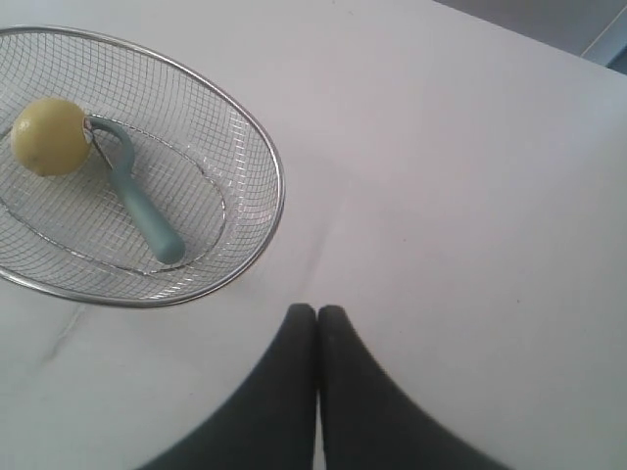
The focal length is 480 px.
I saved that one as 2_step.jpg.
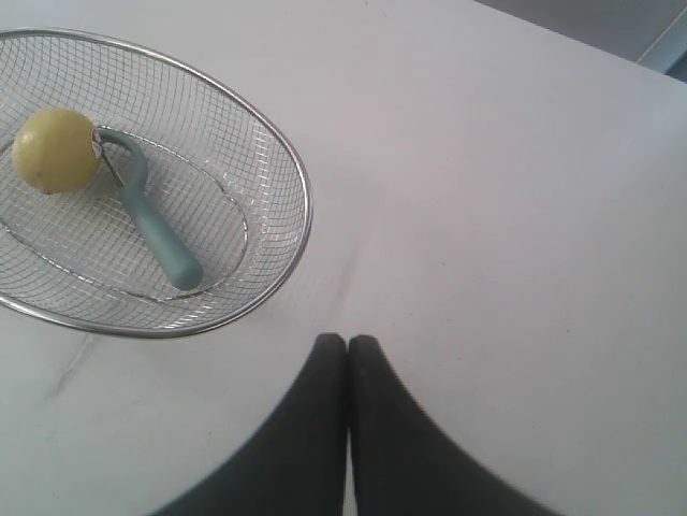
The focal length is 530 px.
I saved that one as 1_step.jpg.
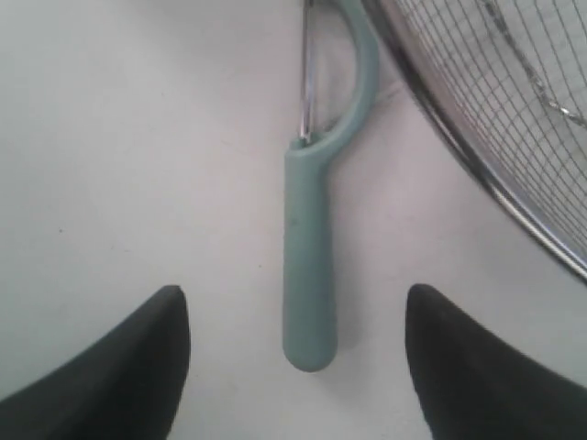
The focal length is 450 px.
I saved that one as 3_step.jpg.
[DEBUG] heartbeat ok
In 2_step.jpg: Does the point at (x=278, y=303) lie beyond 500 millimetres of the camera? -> Nope.
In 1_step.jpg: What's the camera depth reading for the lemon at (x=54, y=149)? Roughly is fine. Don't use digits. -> Three hundred sixty-nine millimetres.
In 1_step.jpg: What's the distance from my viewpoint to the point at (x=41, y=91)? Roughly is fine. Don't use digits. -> Four hundred forty-nine millimetres.
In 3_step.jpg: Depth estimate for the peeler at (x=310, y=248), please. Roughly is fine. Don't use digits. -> One hundred eighty-five millimetres.
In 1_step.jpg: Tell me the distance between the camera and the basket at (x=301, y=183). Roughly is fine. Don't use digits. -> Three hundred ninety-four millimetres.
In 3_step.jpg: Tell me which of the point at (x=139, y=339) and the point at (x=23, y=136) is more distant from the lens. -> The point at (x=23, y=136).
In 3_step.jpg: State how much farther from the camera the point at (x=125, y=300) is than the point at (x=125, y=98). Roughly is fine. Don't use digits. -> Thirty-one millimetres.
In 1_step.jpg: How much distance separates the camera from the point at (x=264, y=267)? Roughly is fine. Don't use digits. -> Four hundred twelve millimetres.
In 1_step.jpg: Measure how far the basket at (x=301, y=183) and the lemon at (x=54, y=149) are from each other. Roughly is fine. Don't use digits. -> One hundred seventy-one millimetres.
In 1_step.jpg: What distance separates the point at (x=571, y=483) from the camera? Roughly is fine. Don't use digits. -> Three hundred ninety millimetres.
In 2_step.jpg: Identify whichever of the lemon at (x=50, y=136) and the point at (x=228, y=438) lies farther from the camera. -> The lemon at (x=50, y=136).
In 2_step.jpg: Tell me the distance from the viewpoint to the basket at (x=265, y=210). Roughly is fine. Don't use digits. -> Four hundred one millimetres.
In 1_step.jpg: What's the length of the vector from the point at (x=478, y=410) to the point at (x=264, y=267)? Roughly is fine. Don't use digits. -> One hundred ninety-six millimetres.
